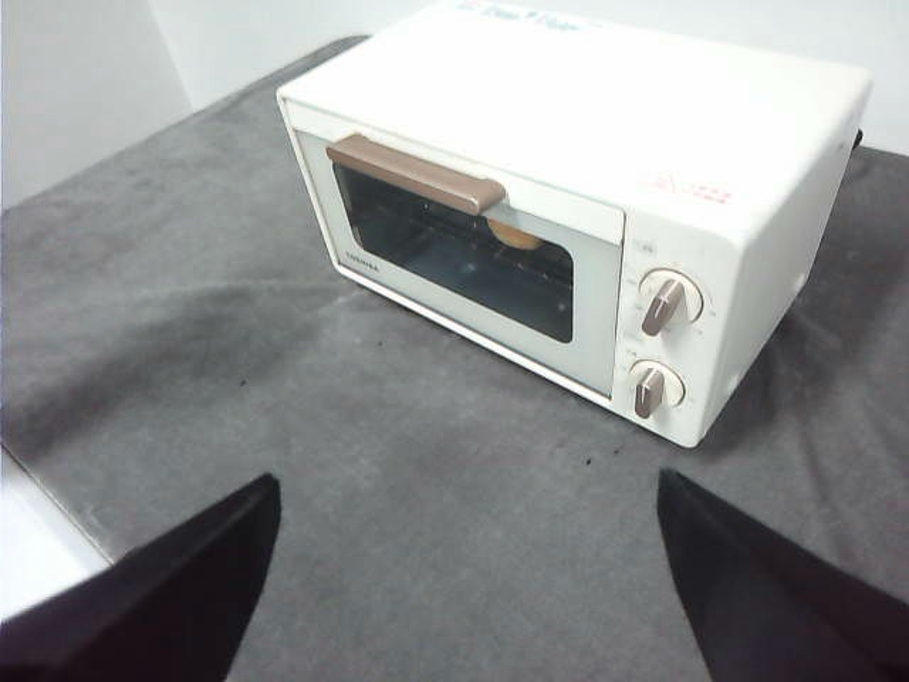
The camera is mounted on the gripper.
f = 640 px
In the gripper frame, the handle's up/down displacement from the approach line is 1.8 cm up.
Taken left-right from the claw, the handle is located 1.9 cm to the left.
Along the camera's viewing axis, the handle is 39.9 cm out.
